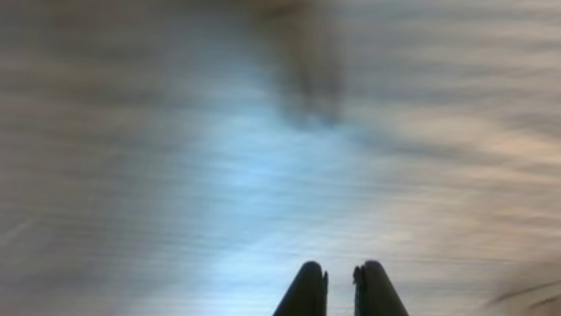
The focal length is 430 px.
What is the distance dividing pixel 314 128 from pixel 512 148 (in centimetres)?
5.8

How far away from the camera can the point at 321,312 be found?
75 mm

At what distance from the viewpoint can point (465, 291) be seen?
0.159m

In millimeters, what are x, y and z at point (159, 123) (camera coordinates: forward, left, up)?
(109, 29, 9)

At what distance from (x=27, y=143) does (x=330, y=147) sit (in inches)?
2.94

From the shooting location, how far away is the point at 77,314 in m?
0.157

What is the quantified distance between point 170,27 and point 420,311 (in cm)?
13.8

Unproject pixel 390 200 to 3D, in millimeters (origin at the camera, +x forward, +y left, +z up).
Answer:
(128, -33, -13)

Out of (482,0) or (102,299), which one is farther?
(102,299)

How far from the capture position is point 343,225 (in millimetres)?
134

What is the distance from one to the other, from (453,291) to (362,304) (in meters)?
0.101

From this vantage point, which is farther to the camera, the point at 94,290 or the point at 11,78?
the point at 94,290

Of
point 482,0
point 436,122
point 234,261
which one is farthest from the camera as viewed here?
point 234,261

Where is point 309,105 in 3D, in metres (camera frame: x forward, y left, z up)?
(0.106, -0.007, 0.013)

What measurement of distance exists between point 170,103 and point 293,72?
0.030 meters

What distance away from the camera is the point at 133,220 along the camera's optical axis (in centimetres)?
13.0

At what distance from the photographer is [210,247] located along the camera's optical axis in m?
0.138

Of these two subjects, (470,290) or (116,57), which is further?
(470,290)

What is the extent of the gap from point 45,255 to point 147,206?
3.7 centimetres

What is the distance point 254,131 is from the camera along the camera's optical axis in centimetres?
11.1

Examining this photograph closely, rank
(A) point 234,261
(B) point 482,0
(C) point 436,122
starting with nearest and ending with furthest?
(B) point 482,0 < (C) point 436,122 < (A) point 234,261

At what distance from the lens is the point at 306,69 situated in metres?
0.100

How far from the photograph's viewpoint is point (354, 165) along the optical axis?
11.9cm
